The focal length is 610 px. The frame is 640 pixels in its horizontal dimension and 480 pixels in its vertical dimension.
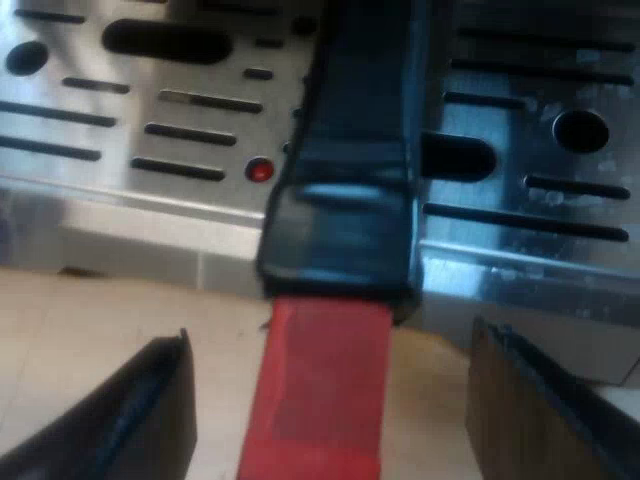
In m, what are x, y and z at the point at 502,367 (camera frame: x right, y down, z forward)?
(0.030, 0.020, 0.106)

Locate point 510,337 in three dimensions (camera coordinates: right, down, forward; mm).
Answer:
(33, 16, 110)

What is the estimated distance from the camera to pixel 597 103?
22.7cm

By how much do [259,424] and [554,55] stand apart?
7.97 inches

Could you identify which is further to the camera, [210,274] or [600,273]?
[210,274]

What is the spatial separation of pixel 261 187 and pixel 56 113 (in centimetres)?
9.1

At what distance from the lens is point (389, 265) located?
104 mm

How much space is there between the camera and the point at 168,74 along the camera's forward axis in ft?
0.829

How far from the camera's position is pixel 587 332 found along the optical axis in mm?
203

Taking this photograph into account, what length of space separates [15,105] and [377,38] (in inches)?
7.23

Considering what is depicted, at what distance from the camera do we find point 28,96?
251mm

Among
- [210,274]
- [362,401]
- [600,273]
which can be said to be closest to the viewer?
[362,401]

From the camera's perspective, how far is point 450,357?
0.823ft

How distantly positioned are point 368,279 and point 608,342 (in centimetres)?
13.6

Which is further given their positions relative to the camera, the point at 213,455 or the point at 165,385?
the point at 213,455

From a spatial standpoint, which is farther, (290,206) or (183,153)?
(183,153)

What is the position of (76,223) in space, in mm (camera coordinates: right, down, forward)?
(-93, -10, 228)

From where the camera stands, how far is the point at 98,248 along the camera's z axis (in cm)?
23.2

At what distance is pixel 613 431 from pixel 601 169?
0.156m

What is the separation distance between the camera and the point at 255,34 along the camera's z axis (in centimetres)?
25.7

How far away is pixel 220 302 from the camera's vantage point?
267 mm

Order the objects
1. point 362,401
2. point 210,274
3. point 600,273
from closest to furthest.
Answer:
point 362,401, point 600,273, point 210,274

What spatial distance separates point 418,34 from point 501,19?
139 millimetres
